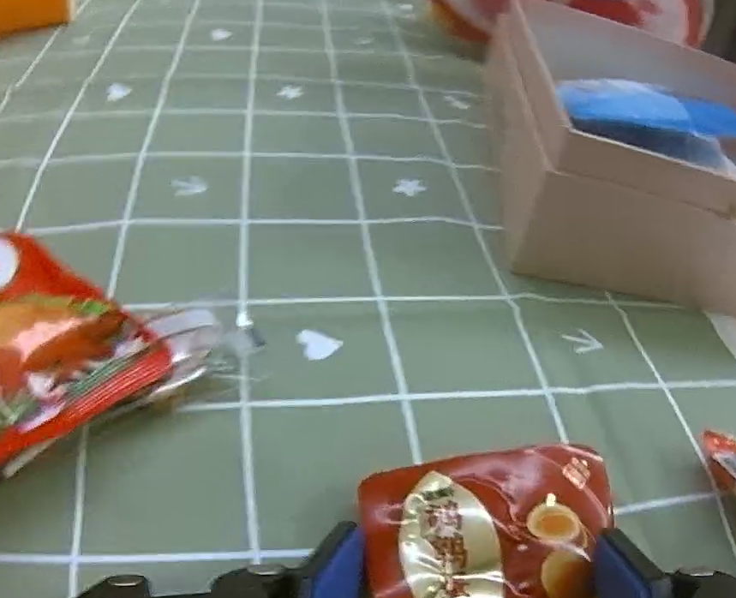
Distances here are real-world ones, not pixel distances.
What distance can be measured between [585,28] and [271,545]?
357 millimetres

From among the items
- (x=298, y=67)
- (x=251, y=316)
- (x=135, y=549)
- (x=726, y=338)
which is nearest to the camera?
(x=135, y=549)

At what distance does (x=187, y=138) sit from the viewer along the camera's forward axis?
12.13 inches

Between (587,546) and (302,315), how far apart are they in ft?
0.433

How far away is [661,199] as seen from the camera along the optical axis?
23.1 centimetres

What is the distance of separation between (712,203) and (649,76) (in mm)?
189

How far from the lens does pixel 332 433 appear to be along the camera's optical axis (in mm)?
191

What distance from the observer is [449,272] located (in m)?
0.255

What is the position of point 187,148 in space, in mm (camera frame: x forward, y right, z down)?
(301, -90, -74)

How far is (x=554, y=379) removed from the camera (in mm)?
218

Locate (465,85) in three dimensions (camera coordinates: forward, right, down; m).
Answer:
(0.402, 0.060, -0.141)

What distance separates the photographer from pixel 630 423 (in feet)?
0.681

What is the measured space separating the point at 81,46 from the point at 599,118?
339 millimetres

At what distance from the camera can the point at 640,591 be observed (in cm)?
9.1

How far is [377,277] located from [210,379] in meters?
0.079

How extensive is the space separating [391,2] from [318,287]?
37.0cm

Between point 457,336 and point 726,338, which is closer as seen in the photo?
point 457,336

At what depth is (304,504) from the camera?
0.565 feet

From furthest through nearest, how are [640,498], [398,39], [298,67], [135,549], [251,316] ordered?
[398,39] > [298,67] > [251,316] > [640,498] > [135,549]

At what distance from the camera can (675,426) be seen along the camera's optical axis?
8.21 inches

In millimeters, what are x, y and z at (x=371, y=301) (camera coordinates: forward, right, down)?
(237, 1, 1)

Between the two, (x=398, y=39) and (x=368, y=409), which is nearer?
(x=368, y=409)

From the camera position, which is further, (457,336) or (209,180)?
(209,180)
